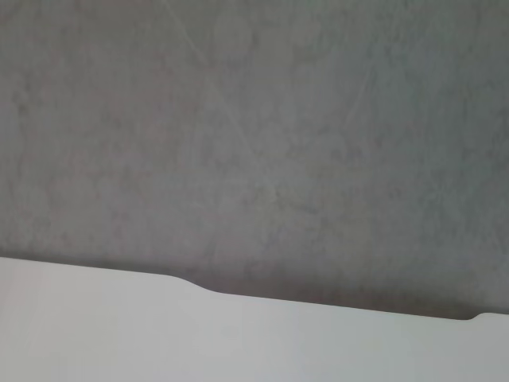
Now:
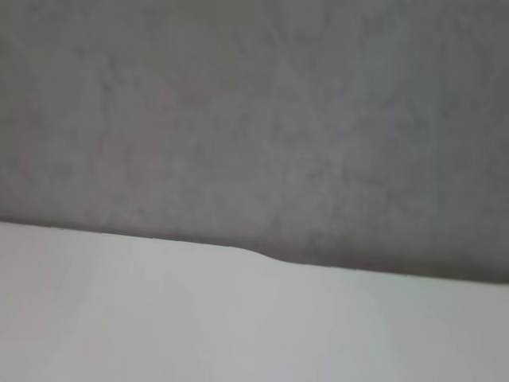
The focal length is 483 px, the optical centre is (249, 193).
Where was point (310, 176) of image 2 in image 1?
[243, 203]
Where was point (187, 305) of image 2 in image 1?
[97, 344]
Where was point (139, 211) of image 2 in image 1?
[63, 235]
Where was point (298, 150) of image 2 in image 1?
[231, 177]
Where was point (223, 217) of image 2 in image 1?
[153, 243]
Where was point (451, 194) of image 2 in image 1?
[386, 223]
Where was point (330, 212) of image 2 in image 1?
[264, 238]
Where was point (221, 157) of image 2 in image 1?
[150, 183]
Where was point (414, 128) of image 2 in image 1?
[349, 158]
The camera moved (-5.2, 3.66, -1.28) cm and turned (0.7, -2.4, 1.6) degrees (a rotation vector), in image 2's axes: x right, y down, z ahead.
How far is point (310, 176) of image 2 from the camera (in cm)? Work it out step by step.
Match in image 1: (243, 203)
Lens distortion: small
Corrected for the turn = (243, 203) rotated by (-0.7, 2.4, -1.6) degrees = (264, 209)
Parallax in x = 264 − 310 = -46 px
Pixels from centre = 264 − 249 = 15 px
Depth = (focal length × move right − pixels from centre × move ahead) / parallax = (483 × (-5.2) − 15 × (-1.28)) / (-46) = (-2511.6 − (-19.2)) / (-46) = -2492.4 / (-46) = 54.2 cm
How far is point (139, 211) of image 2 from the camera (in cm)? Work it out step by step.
Match in image 1: (63, 235)
Lens distortion: small
Corrected for the turn = (63, 235) rotated by (-0.7, 2.4, -1.6) degrees = (87, 245)
Parallax in x = 87 − 139 = -52 px
Pixels from centre = 87 − 249 = -162 px
Depth = (focal length × move right − pixels from centre × move ahead) / parallax = (483 × (-5.2) − (-162) × (-1.28)) / (-52) = (-2511.6 − 207.36) / (-52) = -2718.96 / (-52) = 52.3 cm
